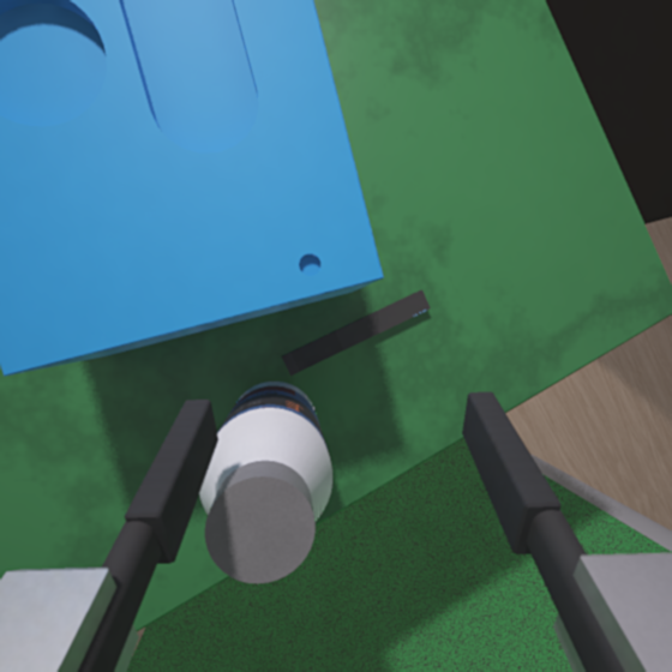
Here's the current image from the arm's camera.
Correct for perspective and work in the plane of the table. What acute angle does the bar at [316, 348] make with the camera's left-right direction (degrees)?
25

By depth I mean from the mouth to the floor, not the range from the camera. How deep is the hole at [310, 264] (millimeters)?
3

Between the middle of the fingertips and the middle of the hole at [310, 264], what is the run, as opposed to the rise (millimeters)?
47

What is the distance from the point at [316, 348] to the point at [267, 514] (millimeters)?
117

